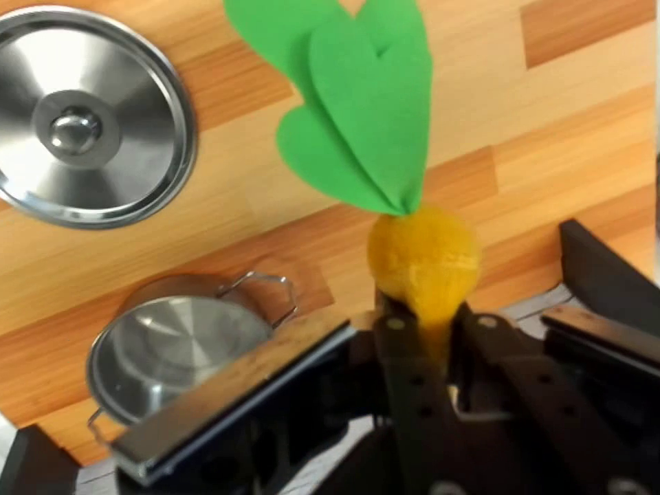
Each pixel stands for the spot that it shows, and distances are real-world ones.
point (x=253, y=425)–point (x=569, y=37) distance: 0.234 m
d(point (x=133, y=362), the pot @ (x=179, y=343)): 0.029 m
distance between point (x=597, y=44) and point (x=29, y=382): 0.352 m
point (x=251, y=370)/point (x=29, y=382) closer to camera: Point (x=251, y=370)
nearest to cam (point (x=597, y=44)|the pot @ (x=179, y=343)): Point (x=597, y=44)
